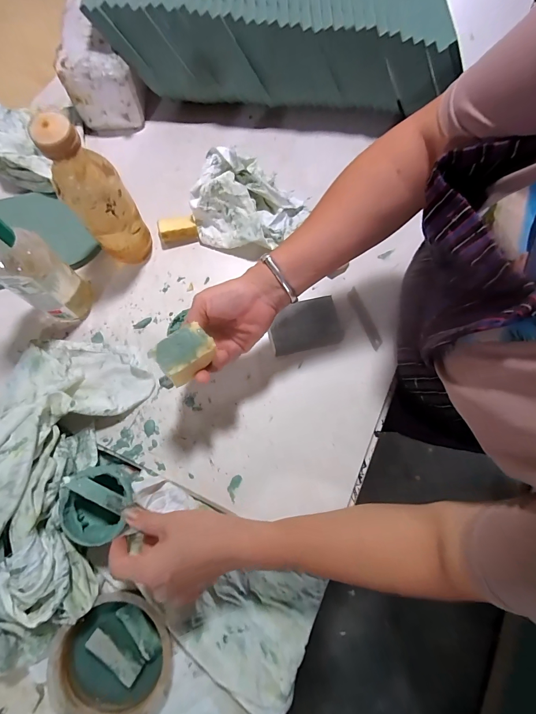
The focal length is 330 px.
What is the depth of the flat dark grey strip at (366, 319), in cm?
48.5
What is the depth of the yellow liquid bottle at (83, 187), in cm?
40.8
